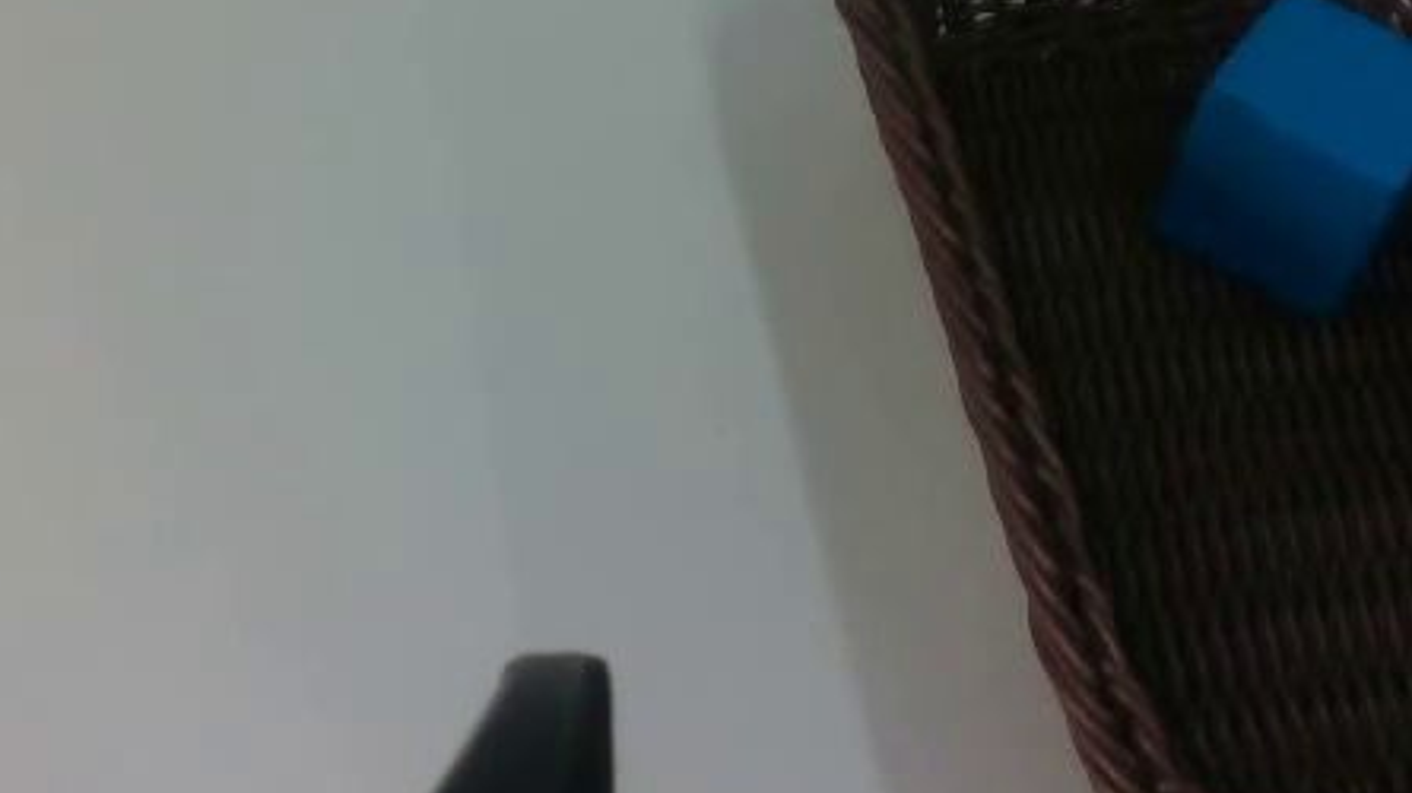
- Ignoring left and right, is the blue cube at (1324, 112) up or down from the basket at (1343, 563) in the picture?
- up
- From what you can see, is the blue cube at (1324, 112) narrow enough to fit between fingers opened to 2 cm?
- no
